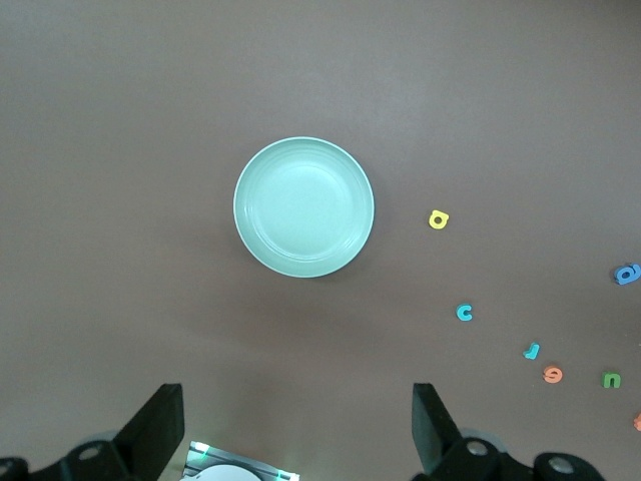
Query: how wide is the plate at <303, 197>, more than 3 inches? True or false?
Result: True.
